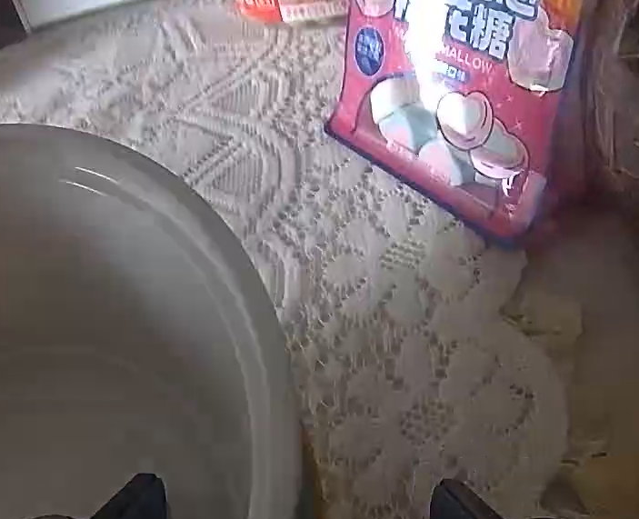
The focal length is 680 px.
[INFO] pixel x=423, y=37 distance from viewpoint: 0.267 m
[INFO] real distance pixel x=69, y=12 to pixel x=479, y=382: 1.689 m
[INFO] pixel x=314, y=217 depth from viewpoint: 0.290 m
